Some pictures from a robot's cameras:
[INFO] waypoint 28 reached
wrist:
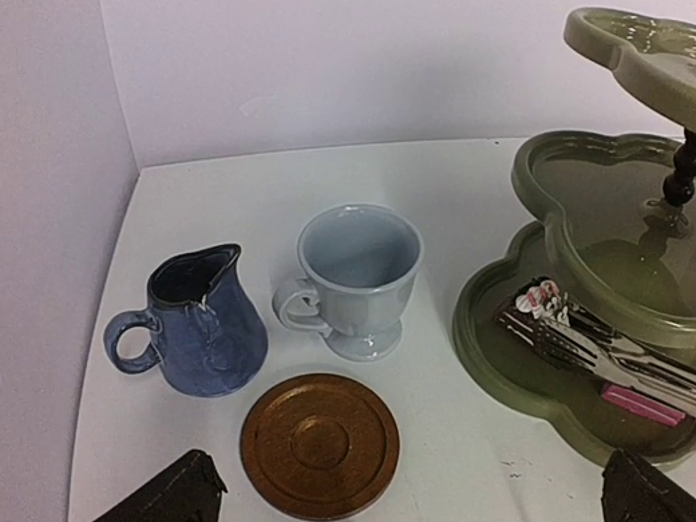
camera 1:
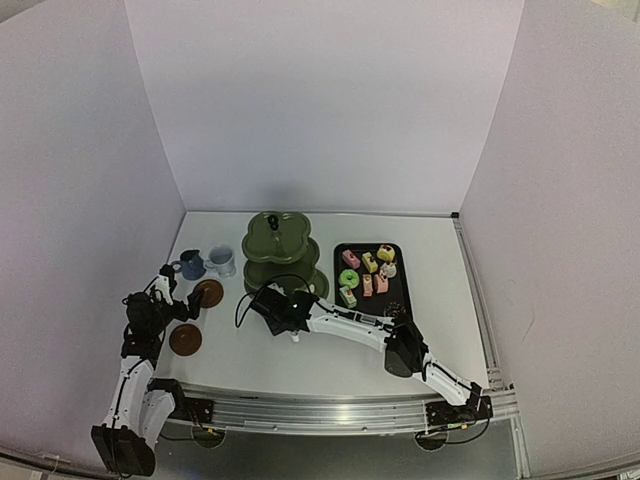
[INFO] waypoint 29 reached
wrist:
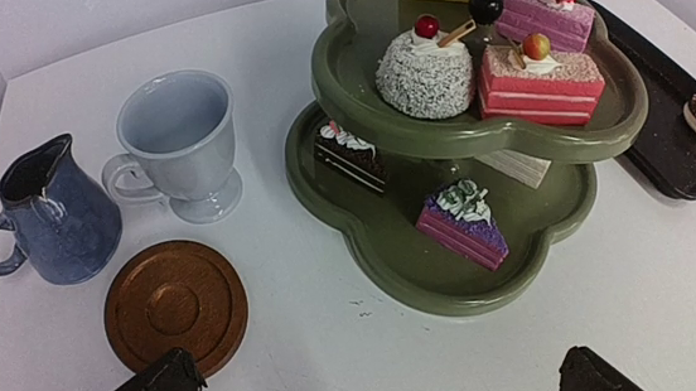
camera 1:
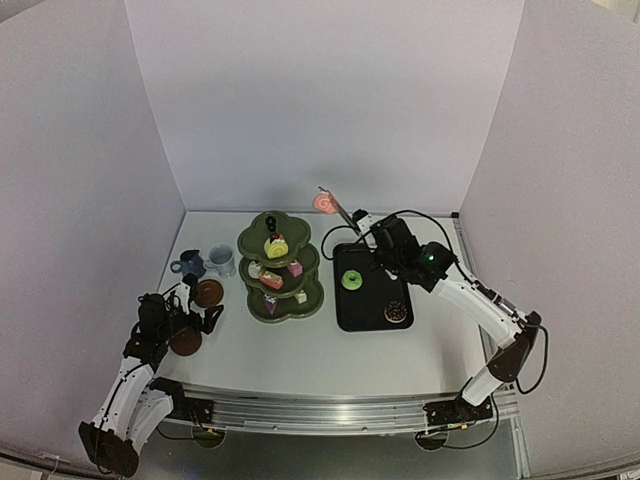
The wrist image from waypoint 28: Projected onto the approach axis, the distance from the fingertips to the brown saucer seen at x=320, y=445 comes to 5.6 inches.
